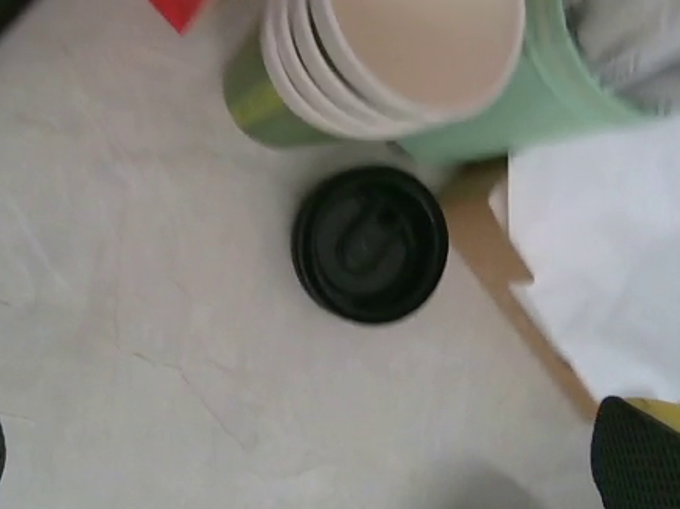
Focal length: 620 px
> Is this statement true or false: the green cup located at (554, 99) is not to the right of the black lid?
false
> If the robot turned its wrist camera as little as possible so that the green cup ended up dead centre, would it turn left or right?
right
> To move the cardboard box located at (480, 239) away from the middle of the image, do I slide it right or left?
right
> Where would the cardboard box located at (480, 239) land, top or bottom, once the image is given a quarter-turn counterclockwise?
top
